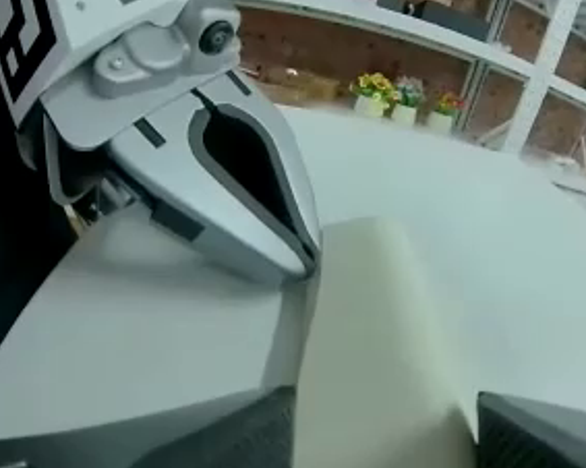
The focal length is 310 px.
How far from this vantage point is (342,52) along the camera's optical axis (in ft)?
5.228

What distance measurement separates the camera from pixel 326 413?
0.363 feet

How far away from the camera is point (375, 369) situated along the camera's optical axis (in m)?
0.114

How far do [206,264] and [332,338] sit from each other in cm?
10.3

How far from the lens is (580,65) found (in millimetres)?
1353

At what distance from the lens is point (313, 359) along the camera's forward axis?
0.126 metres

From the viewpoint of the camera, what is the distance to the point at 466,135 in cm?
152.3

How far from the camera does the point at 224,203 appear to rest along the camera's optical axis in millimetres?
139

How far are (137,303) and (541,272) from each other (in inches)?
11.94

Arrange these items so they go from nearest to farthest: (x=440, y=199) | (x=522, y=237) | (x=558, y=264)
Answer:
(x=558, y=264) → (x=522, y=237) → (x=440, y=199)

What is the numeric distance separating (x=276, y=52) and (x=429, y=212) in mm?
1678

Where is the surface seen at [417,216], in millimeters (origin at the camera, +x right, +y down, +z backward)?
(116, -18, -279)

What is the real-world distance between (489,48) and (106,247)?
4.291 feet

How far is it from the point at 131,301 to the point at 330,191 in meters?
0.199

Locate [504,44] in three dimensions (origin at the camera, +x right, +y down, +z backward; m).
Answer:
(1.177, -1.169, -1.413)

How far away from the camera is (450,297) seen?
18.7 centimetres

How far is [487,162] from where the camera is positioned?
0.481m

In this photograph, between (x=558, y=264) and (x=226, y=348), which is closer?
(x=226, y=348)

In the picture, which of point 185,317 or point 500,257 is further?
point 500,257

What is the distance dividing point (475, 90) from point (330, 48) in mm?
877

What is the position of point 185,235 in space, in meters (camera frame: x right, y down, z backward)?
(-0.048, 0.000, -0.144)

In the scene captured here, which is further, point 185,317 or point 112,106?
point 185,317

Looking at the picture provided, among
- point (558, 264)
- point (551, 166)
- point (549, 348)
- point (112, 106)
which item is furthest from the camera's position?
point (551, 166)
